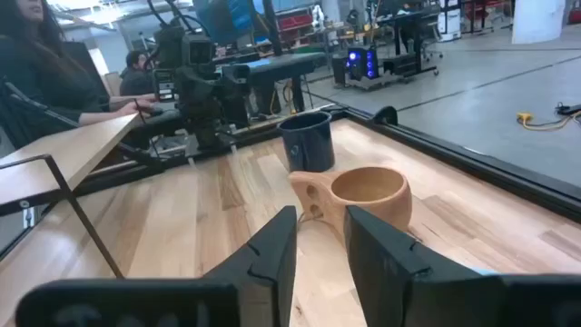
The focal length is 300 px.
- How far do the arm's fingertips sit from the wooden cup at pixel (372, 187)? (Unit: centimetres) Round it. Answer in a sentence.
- From the fingertips, the distance to the wooden cup at pixel (372, 187) comes to 27 cm.
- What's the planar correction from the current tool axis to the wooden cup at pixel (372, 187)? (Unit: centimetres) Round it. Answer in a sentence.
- The in-plane displacement from the gripper axis to the wooden cup at pixel (372, 187) amounts to 9 cm to the right and 10 cm down.
